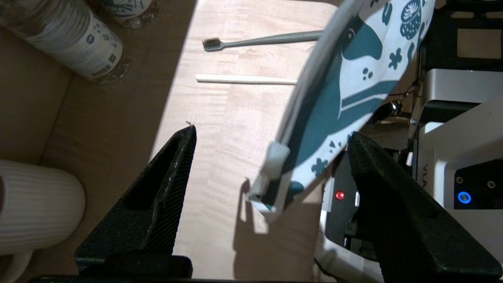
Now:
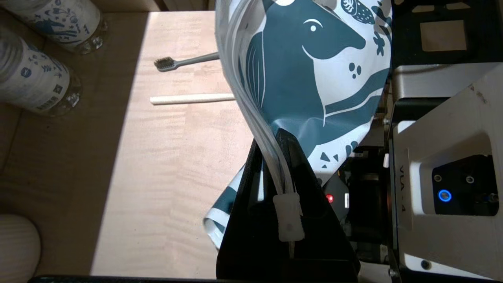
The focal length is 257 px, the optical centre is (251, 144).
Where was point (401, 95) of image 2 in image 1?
[431, 97]
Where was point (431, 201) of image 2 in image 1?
[452, 201]
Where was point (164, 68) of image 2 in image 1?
[210, 48]
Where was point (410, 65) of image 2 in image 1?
[443, 69]
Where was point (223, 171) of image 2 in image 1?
[260, 149]
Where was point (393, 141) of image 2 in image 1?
[419, 141]
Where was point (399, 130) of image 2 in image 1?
[426, 131]
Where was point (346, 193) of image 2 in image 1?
[357, 192]
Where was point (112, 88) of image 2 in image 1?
[159, 62]
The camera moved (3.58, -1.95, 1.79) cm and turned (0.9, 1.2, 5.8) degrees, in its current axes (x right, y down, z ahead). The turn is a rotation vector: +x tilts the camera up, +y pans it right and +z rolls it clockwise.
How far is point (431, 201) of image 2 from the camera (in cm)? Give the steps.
In image 1: (452, 201)
Lens distortion: small
With the camera's turn undone = (452, 201) rotated by (-0.9, -1.2, -5.8) degrees = (449, 184)
Parallax in x = 449 − 431 = 18 px
Pixels from centre = 449 − 251 = 198 px
Depth = (focal length × move right − pixels from centre × move ahead) / parallax = (257 × 3.58 − 198 × 1.79) / 18 = (920.06 − 354.42) / 18 = 565.64 / 18 = 31.4 cm
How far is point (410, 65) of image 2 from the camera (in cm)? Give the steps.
In image 1: (443, 69)
Lens distortion: small
With the camera's turn undone = (443, 69) rotated by (-0.9, -1.2, -5.8) degrees = (426, 56)
Parallax in x = 426 − 410 = 16 px
Pixels from centre = 426 − 251 = 175 px
Depth = (focal length × move right − pixels from centre × move ahead) / parallax = (257 × 3.58 − 175 × 1.79) / 16 = (920.06 − 313.25) / 16 = 606.81 / 16 = 37.9 cm
